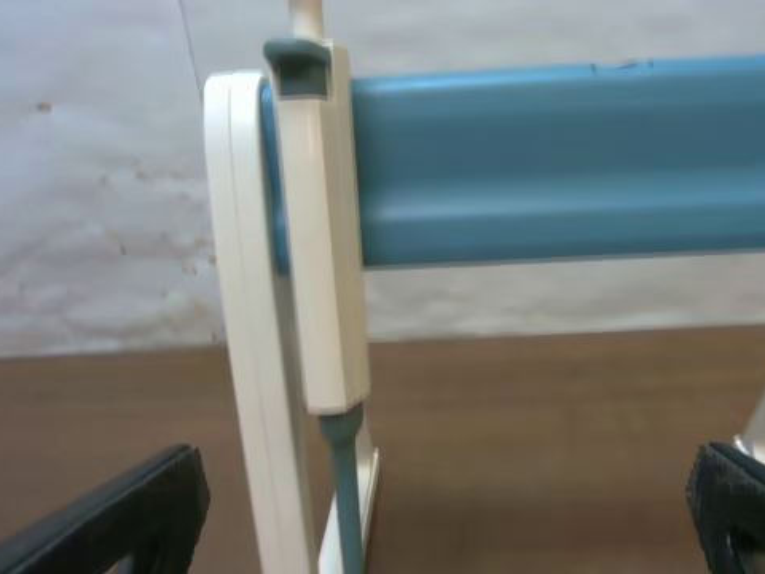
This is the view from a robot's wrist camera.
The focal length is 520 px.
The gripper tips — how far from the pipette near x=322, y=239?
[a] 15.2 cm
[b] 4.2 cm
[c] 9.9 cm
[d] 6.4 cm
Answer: [c]
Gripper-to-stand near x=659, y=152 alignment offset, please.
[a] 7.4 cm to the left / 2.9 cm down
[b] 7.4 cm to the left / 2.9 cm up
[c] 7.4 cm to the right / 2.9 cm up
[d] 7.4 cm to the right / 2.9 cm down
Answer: [c]
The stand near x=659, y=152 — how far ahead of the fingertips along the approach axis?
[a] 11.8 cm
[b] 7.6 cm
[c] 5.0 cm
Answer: [a]
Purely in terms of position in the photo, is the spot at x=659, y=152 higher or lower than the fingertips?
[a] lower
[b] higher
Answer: [b]
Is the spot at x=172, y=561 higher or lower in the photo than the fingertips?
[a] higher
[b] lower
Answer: [b]
